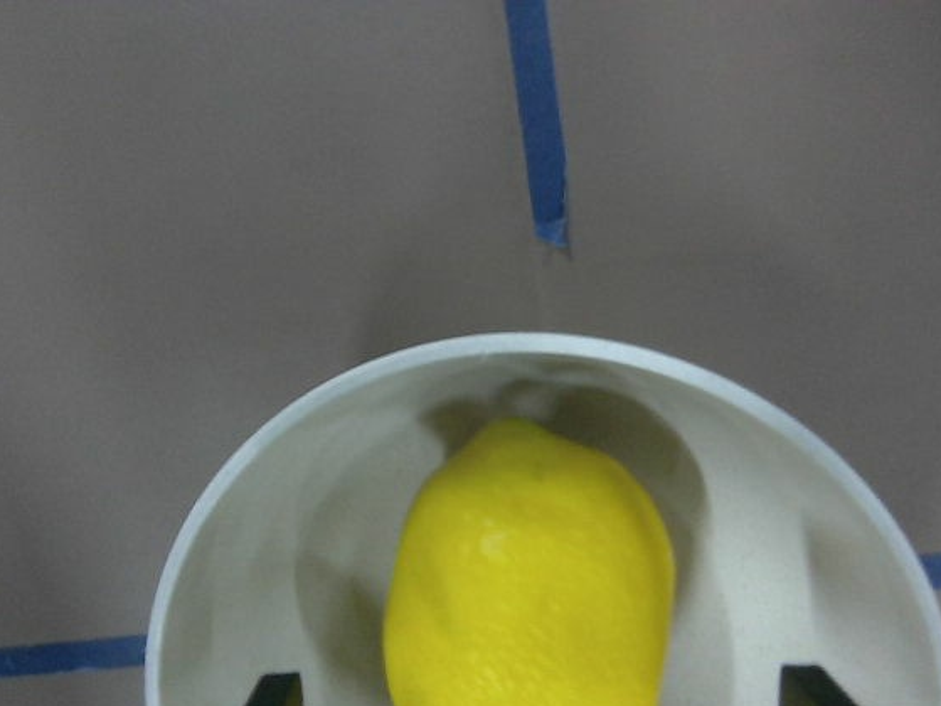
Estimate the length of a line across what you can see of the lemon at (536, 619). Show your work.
Physical span ≈ 6.0 cm
Edges: (389, 595), (668, 641)
Span in the image = √((668 - 389)² + (641 - 595)²) = 283 px
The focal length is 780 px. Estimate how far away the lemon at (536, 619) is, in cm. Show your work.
Depth = focal length × physical span / span in the image = 780 × 6.0 / 283 = 16.5 cm
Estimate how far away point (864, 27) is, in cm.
18.0
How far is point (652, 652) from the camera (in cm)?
16.0
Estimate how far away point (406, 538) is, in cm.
17.0
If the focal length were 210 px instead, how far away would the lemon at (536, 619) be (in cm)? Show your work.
Depth = focal length × physical span / span in the image = 210 × 6.0 / 283 = 4.5 cm
